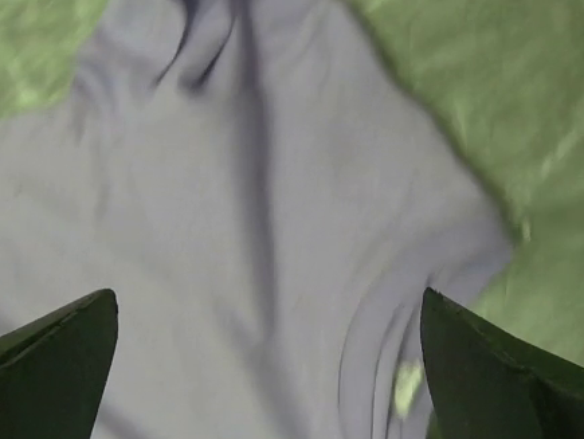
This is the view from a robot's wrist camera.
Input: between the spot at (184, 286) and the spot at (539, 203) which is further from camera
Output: the spot at (184, 286)
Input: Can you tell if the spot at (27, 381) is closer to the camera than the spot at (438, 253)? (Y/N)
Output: Y
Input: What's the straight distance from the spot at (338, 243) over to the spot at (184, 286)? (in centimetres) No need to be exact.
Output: 10 centimetres
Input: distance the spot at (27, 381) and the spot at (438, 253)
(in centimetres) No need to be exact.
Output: 22 centimetres
